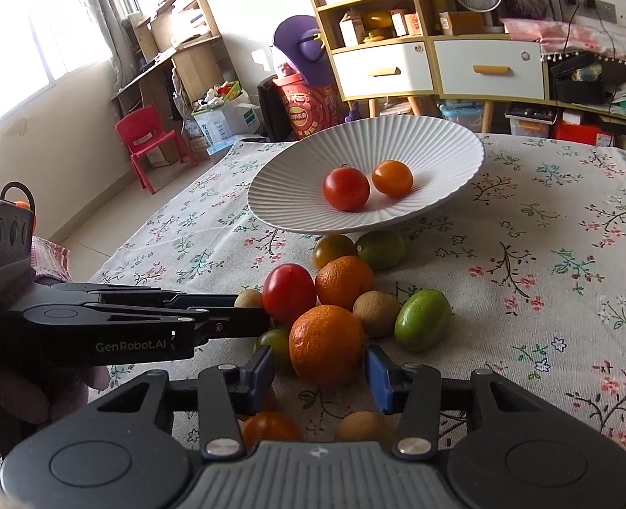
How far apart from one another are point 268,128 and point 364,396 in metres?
1.408

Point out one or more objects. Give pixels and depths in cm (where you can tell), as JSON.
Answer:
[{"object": "white ribbed bowl", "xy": [443, 155], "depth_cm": 26.5}, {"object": "big orange", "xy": [327, 345], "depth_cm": 14.6}, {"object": "kiwi", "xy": [362, 425], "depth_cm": 12.1}, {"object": "small orange tomato", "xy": [270, 425], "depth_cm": 13.0}, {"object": "small green tomato", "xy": [275, 343]}, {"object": "green fruit", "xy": [423, 319], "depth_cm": 15.4}]

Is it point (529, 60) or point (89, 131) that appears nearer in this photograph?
point (529, 60)

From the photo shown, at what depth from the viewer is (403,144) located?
31.2 centimetres

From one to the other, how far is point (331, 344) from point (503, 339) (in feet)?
0.304

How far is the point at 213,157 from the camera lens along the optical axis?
1.434 metres

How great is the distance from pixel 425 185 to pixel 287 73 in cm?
130.9

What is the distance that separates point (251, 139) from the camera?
1482 mm

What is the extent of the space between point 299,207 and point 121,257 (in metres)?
0.265

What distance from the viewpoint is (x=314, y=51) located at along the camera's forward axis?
1.126 meters

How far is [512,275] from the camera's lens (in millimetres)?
177

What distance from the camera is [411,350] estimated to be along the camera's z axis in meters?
0.158

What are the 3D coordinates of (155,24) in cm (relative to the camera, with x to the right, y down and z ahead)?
(-112.3, -167.0, 168.3)

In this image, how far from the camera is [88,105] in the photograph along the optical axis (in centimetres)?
179.1

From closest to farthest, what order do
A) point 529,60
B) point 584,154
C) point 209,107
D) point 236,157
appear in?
point 584,154
point 236,157
point 529,60
point 209,107

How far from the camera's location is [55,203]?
68.70 inches

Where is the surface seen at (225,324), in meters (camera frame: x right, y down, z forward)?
(-0.046, 0.037, 0.165)

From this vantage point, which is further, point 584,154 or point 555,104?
point 555,104
